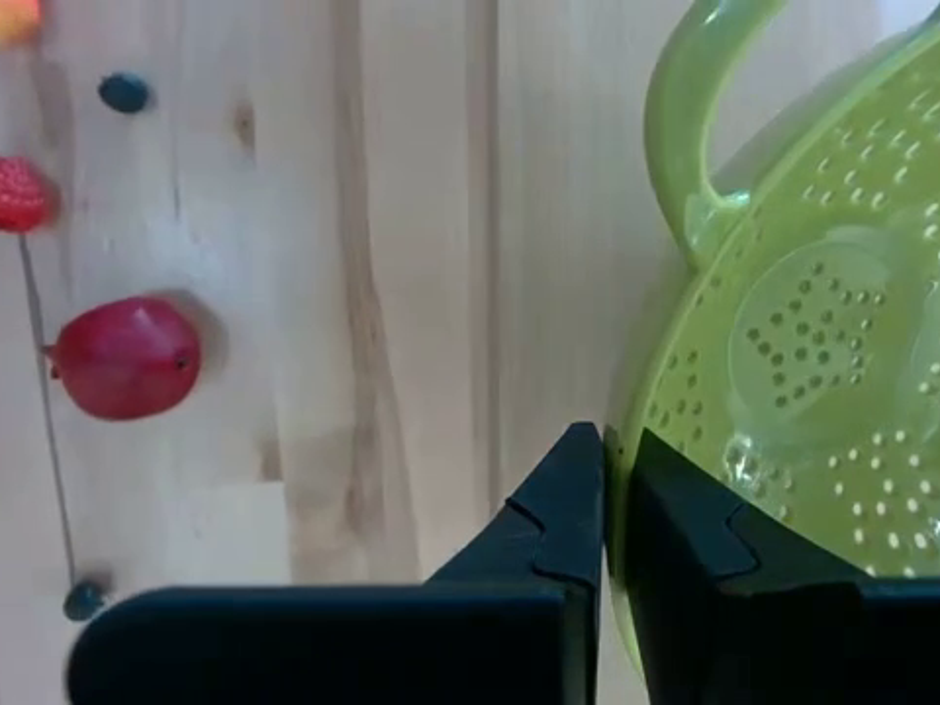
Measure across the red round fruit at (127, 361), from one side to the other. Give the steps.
Actual size ~ 4.3 cm
Edge pixels: (108, 303), (145, 415)
Apparent size = sqrt((145 - 108)**2 + (415 - 303)**2) = 118 px
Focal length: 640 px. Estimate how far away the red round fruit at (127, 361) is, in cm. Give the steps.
Distance = focal length * actual size / apparent size = 640 * 4.3 / 118 = 23.3 cm
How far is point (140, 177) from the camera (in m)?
0.253
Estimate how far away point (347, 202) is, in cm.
27.7
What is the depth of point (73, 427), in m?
0.261
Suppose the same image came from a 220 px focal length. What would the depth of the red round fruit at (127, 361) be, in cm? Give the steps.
Distance = focal length * actual size / apparent size = 220 * 4.3 / 118 = 8.0 cm
